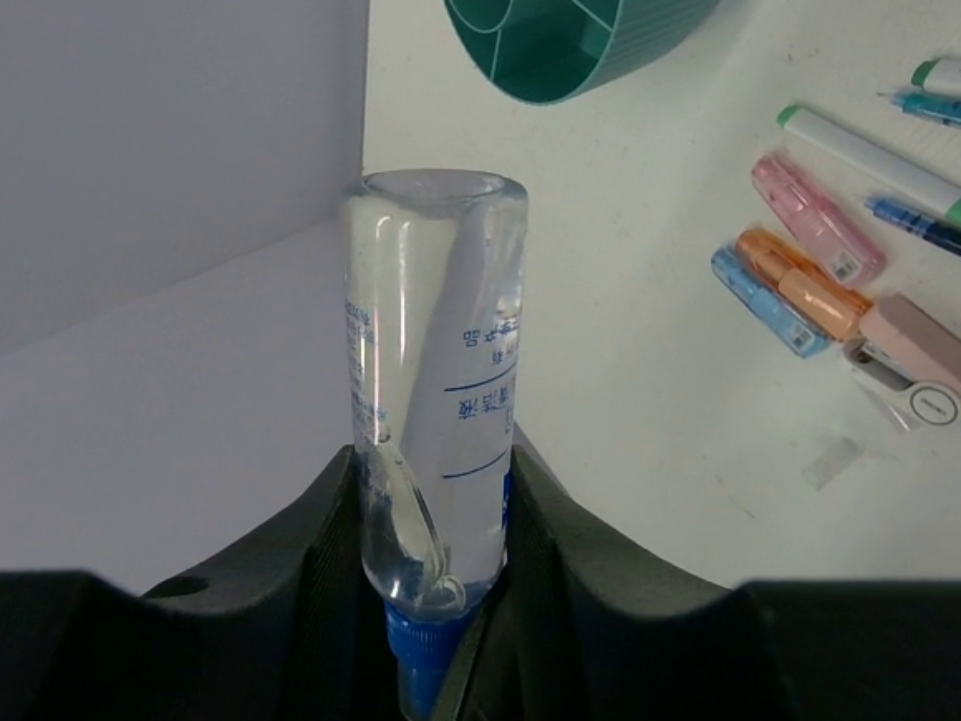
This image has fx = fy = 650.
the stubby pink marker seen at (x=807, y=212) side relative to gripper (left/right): right
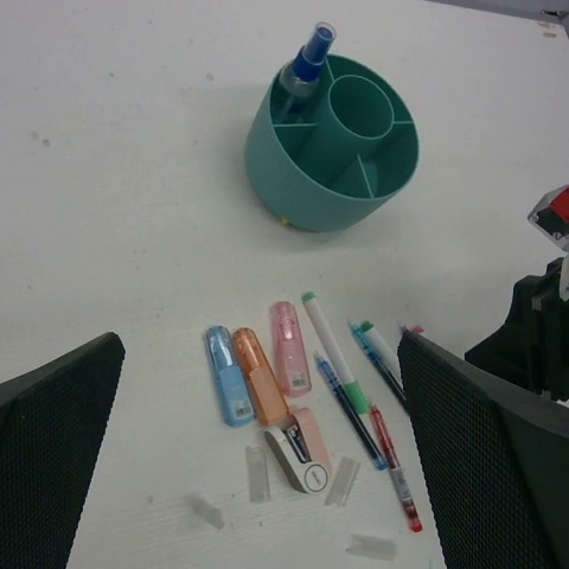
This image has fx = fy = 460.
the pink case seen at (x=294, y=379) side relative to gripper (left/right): right
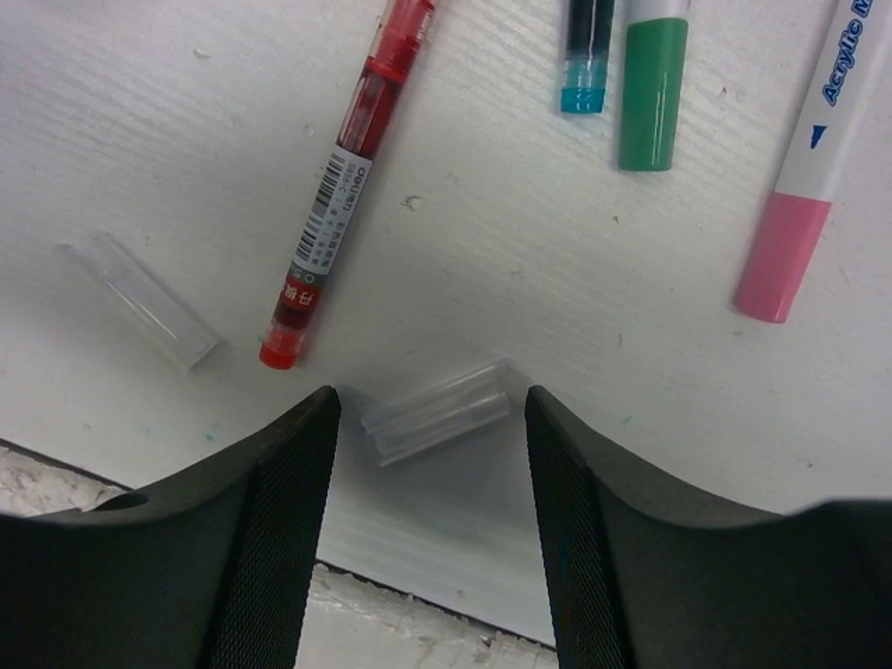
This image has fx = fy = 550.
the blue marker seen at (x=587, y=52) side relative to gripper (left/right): right
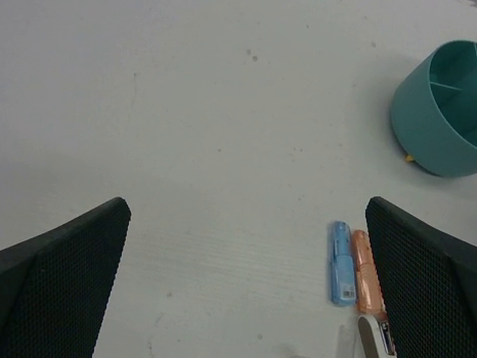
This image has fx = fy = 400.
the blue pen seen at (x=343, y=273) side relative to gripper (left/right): right
